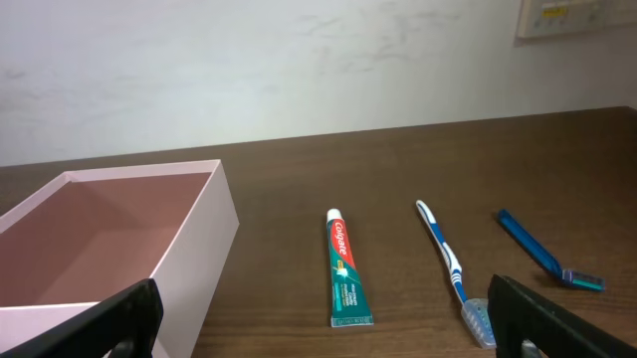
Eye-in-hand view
Say the depth of the blue razor.
Answer: 302 mm
Locate a toothpaste tube and estimate the distance from the camera (mm).
Answer: x=345, y=268, 302 mm
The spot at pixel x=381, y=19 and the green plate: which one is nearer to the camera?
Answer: No green plate in view, so I can't say.
Compute the depth of the spot at pixel x=485, y=272 in camera coordinates.
Answer: 301 mm
The spot at pixel x=219, y=248 to the spot at pixel x=156, y=231, how far?
Answer: 126 mm
Find the toothbrush and give the pixel.
Answer: x=450, y=268
